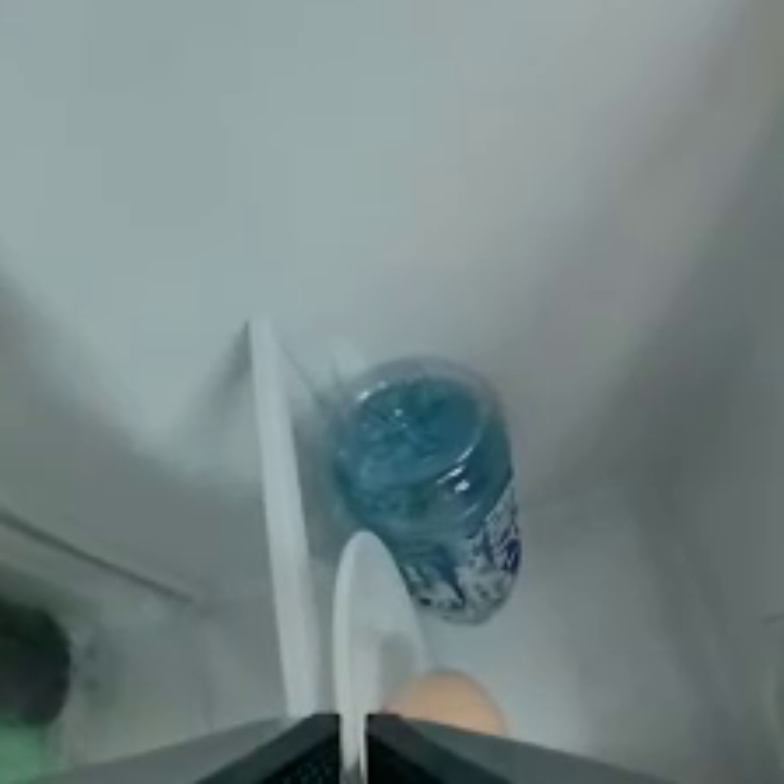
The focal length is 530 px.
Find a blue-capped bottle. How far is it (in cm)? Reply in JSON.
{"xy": [425, 481], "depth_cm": 18.3}
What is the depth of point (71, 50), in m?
0.096
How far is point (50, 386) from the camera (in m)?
0.193
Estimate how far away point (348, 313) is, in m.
0.193
